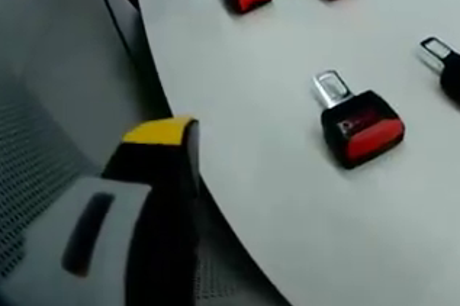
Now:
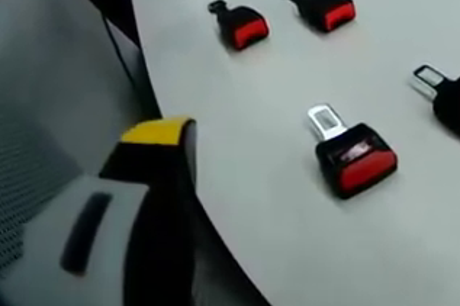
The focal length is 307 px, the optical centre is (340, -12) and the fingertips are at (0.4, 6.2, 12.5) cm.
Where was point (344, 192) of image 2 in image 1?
[349, 161]
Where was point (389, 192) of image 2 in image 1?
[395, 162]
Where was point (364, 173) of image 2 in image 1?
[371, 142]
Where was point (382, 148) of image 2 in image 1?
[390, 117]
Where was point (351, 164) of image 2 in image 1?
[358, 133]
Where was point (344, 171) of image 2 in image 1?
[350, 140]
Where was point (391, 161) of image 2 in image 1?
[398, 130]
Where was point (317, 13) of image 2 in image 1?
out of view
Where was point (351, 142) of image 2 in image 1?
[359, 110]
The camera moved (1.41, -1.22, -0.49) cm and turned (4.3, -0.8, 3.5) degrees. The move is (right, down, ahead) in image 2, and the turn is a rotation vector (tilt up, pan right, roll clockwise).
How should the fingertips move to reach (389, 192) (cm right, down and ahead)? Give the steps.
Same point in image 1: (395, 162)
Lens distortion: significant, but it mostly cancels in the depth
With the camera's turn undone = (395, 162) rotated by (-4.3, 0.8, -3.5) degrees = (414, 190)
Shift in x = 414 − 389 = 25 px
Pixels from centre = 414 − 340 = 74 px
Depth = (focal length × move right − pixels from centre × move ahead) / shift = (307 × 1.41 − 74 × (-0.49)) / 25 = (432.87 − (-36.26)) / 25 = 469.13 / 25 = 18.8 cm
Right of the camera ≈ 3.6 cm
Down from the camera ≈ 15.0 cm
Offset = (right, down, depth) − fingertips = (3.6, 15.0, 18.8) − (0.4, 6.2, 12.5) = (3.2, 8.8, 6.3) cm
Between the fingers? no
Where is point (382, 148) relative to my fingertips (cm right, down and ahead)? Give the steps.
Same point in image 1: (390, 117)
Lens distortion: significant, but it mostly cancels in the depth
With the camera's turn undone = (390, 117) rotated by (-4.3, 0.8, -3.5) degrees = (405, 142)
Shift in x = 405 − 382 = 23 px
Pixels from centre = 405 − 340 = 65 px
Depth = (focal length × move right − pixels from centre × move ahead) / shift = (307 × 1.41 − 65 × (-0.49)) / 23 = (432.87 − (-31.85)) / 23 = 464.72 / 23 = 20.2 cm
Right of the camera ≈ 3.1 cm
Down from the camera ≈ 11.8 cm
Offset = (right, down, depth) − fingertips = (3.1, 11.8, 20.2) − (0.4, 6.2, 12.5) = (2.7, 5.6, 7.7) cm
Between the fingers? no
